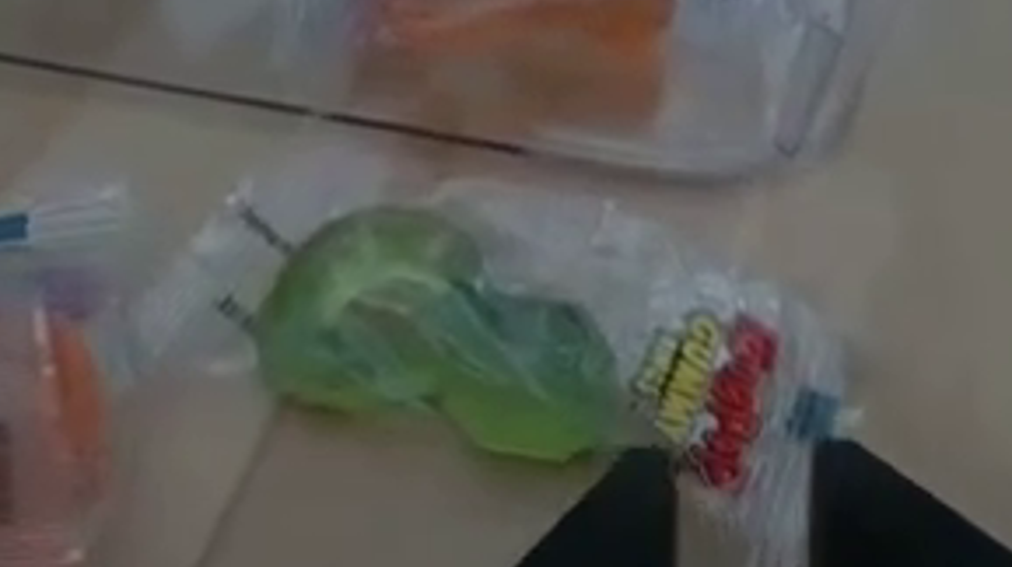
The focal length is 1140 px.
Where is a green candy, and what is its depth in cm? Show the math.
Pixel: (390, 330)
Edges: (274, 283), (613, 371)
Apparent size = √((613 − 274)² + (371 − 283)²) = 350 px
Real size ≈ 4.1 cm
Distance from the camera = focal length × real size ÷ apparent size = 1140 × 4.1 ÷ 350 = 13.4 cm
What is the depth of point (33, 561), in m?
0.107
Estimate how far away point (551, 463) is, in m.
0.123
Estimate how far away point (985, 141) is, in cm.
16.4
